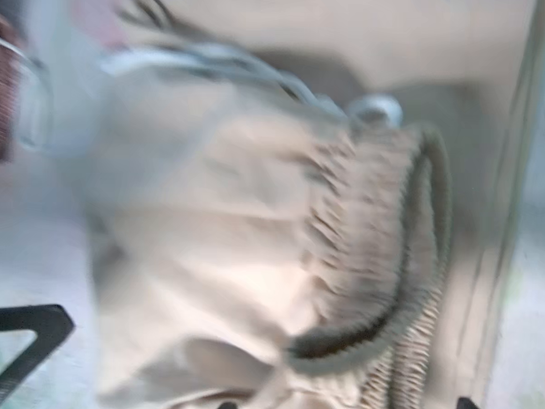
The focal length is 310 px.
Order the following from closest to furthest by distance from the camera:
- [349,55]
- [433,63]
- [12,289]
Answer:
[433,63], [349,55], [12,289]

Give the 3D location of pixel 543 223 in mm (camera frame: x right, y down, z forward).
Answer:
(134, 8, 127)

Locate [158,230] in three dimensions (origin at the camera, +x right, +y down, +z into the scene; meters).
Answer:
(-0.068, 0.017, 0.213)

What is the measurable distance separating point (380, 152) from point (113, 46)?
26.0cm

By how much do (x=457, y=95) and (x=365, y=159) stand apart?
65 mm

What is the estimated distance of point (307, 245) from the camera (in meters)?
0.15

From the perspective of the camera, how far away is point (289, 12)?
0.21m

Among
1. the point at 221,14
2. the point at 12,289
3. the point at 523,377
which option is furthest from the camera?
the point at 12,289

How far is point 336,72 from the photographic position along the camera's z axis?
19.1 cm

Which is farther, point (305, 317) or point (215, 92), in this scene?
point (215, 92)

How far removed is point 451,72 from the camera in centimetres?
15.6

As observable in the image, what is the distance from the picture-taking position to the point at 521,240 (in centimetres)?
13.2

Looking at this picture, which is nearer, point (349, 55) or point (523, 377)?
point (523, 377)

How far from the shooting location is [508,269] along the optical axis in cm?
13.4

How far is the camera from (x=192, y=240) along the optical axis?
0.20 meters

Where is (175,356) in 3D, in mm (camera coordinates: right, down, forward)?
(-63, 96, 218)

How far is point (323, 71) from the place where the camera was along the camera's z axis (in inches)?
7.71

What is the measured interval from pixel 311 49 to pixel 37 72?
0.949ft

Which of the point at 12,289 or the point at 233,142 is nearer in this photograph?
the point at 233,142

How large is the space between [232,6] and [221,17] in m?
0.01

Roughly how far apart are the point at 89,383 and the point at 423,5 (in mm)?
382

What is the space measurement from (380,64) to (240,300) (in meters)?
0.15

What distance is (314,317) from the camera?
15.0 cm
